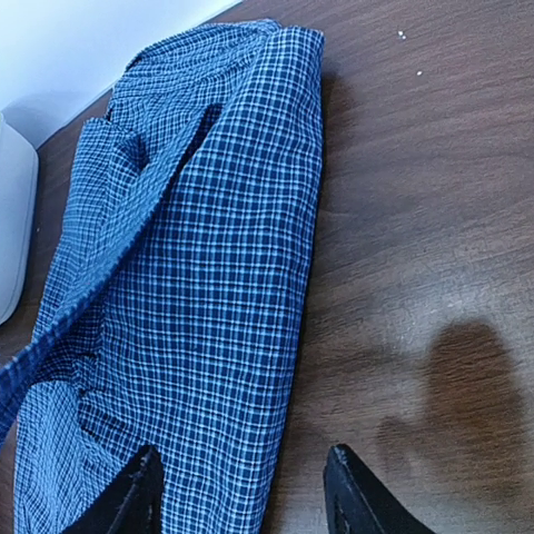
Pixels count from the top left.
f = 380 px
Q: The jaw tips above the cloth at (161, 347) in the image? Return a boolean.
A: false
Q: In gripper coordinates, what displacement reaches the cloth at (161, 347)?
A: left 4.2 cm, down 2.9 cm, forward 9.5 cm
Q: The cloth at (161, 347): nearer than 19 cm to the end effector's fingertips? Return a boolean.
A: true
